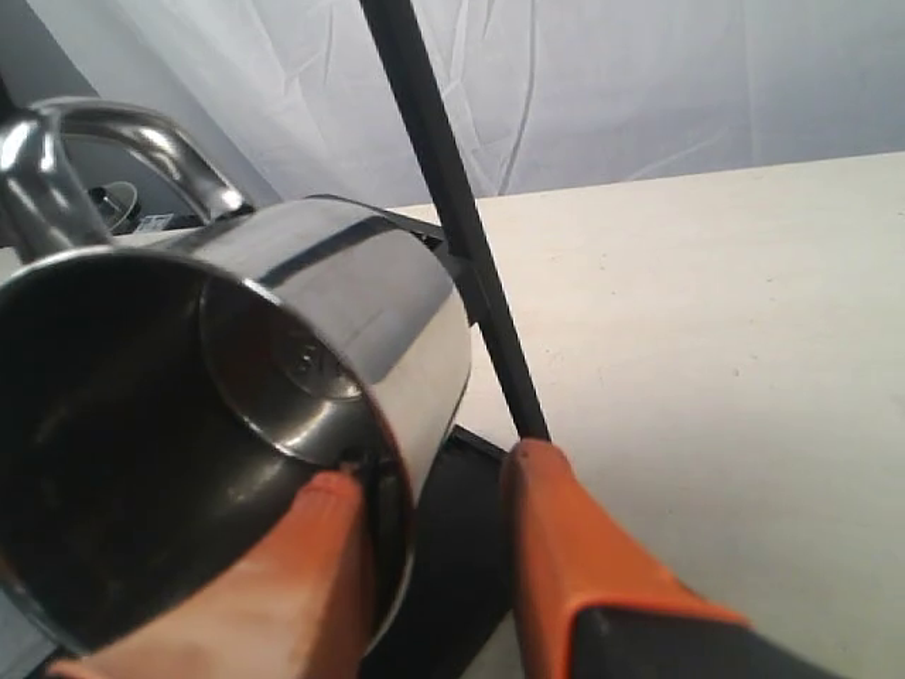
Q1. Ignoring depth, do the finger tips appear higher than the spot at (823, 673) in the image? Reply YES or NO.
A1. YES.

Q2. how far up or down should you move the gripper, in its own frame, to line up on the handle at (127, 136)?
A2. Up 55 mm.

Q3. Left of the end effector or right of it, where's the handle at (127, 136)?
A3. Left.

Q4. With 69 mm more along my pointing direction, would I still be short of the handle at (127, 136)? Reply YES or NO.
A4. NO.

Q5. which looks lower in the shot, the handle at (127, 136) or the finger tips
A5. The finger tips.

